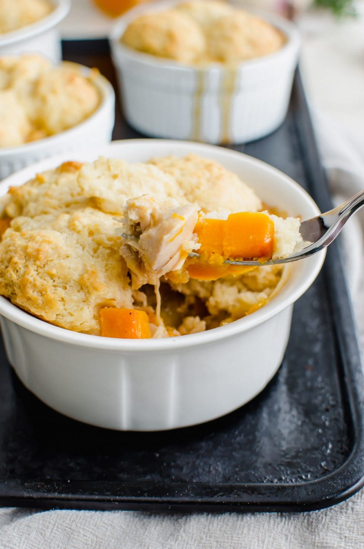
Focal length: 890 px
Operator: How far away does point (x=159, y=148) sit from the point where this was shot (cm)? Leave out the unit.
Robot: 37.6
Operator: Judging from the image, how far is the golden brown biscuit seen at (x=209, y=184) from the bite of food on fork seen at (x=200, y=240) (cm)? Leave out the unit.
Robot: 4.7
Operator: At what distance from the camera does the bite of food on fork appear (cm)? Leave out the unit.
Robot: 29.3
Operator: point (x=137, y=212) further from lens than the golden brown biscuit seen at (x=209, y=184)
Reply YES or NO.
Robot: NO
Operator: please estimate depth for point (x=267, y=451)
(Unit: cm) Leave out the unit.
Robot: 31.9
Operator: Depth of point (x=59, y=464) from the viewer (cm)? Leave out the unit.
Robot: 31.1
